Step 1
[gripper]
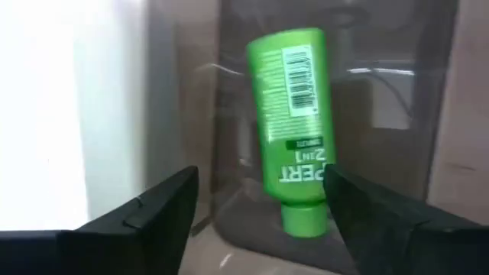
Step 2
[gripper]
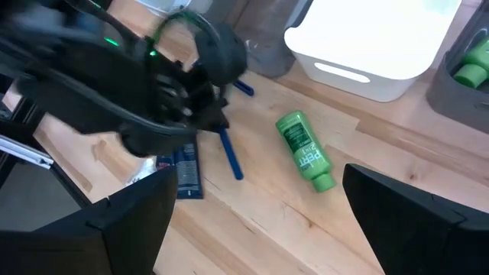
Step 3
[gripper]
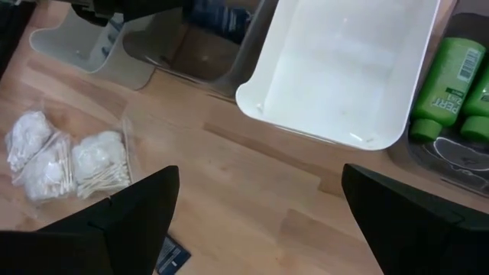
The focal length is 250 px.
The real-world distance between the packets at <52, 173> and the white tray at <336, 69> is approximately 401 millimeters.
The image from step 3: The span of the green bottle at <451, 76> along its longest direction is 102 millimeters.
